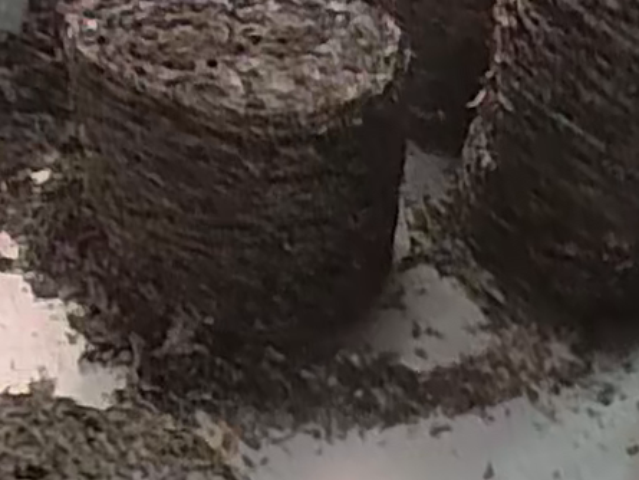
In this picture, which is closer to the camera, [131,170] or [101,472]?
[101,472]

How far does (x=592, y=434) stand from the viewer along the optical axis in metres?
0.612

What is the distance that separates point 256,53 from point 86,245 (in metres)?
0.195

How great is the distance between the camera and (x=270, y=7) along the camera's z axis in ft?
1.984

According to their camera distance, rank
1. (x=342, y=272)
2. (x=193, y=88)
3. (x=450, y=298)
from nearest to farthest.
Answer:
(x=193, y=88) → (x=342, y=272) → (x=450, y=298)

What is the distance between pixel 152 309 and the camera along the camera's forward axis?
63.1cm

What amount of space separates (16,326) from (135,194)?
0.124m

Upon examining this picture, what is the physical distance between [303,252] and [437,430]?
133 millimetres

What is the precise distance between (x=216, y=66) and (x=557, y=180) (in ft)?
0.818

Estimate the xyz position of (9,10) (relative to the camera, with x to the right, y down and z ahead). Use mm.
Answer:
(-265, -195, 815)

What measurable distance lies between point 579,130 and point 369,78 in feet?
0.486

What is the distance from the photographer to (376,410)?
1.956 feet

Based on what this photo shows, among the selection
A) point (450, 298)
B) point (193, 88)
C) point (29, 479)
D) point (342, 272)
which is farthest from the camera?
point (450, 298)

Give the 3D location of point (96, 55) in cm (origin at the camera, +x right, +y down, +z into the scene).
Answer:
(-12.2, -10.2, 52.8)

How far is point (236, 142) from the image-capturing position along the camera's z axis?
1.683 feet

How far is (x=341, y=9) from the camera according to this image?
61.2cm

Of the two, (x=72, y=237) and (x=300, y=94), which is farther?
(x=72, y=237)

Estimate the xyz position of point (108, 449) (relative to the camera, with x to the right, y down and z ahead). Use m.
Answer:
(-0.087, 0.085, 0.410)

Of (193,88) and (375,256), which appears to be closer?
(193,88)

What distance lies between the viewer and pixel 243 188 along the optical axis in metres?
0.534

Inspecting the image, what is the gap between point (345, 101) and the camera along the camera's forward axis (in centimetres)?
52.7

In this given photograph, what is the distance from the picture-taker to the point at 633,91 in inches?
22.28

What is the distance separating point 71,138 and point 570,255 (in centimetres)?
38.9
